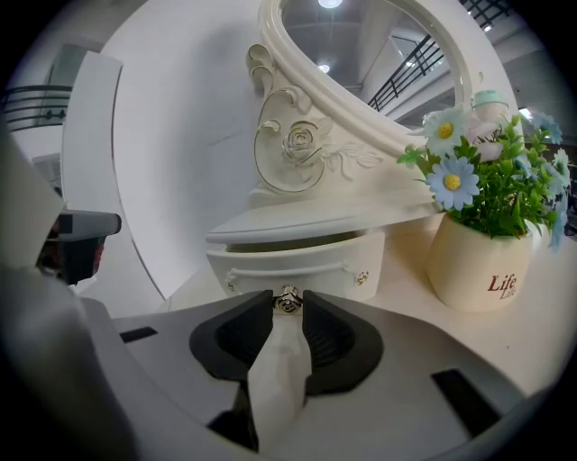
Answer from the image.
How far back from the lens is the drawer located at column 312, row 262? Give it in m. I'd estimate 0.108 m.
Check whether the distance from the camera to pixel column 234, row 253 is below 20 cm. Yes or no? Yes
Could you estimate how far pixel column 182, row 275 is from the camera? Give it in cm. Depth: 40.4 cm.
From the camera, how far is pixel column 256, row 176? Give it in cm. Looks like 26.3 cm.
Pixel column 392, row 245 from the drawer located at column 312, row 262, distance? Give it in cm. About 16.9 cm.
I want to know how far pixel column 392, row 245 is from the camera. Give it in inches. Approximately 7.4 in.
